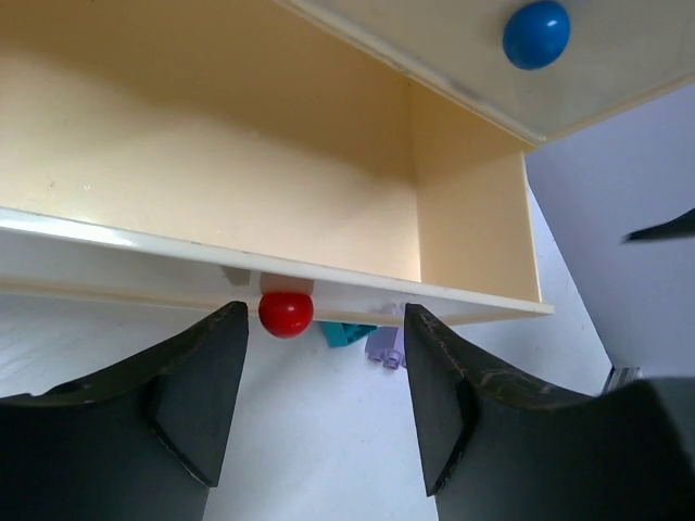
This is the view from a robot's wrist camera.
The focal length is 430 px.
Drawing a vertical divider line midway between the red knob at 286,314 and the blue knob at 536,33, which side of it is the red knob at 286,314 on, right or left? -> Left
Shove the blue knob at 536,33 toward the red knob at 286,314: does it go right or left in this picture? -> Left
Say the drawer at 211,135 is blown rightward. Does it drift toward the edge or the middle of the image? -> The middle
